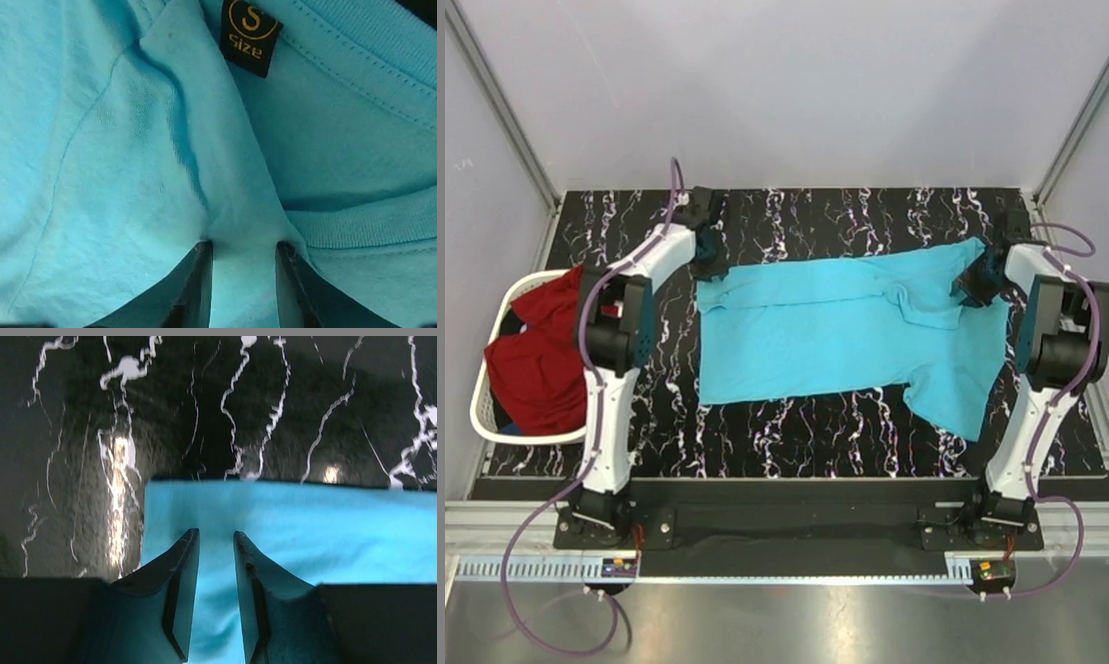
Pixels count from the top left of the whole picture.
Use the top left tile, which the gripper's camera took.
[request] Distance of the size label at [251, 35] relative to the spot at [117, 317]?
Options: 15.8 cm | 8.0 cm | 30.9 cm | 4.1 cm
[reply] 8.0 cm
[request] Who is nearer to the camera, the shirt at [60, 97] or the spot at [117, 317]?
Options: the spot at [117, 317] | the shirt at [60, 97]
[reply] the spot at [117, 317]
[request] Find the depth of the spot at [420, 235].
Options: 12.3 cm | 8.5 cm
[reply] 12.3 cm
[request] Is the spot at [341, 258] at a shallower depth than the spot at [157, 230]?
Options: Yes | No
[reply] Yes
